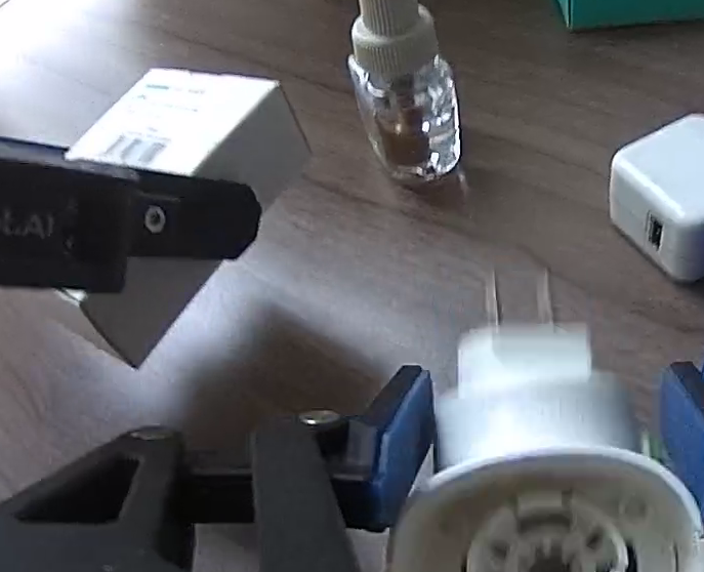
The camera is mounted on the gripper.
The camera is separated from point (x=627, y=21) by 30 cm.
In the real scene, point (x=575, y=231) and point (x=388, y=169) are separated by 7 cm, point to point.
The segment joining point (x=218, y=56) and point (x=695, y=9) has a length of 22 cm.
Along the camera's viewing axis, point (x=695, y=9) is 30 cm out.
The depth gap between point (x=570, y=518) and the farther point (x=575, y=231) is 13 cm.
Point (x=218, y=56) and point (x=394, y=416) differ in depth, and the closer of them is point (x=394, y=416).
